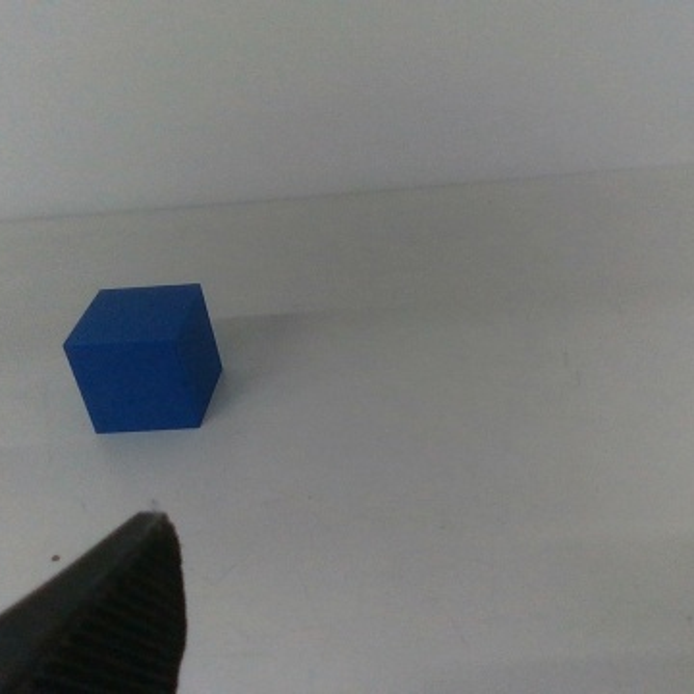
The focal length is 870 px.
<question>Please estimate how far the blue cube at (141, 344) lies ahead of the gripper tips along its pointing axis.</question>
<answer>26.4 cm</answer>
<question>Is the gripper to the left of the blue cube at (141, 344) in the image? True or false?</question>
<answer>False</answer>
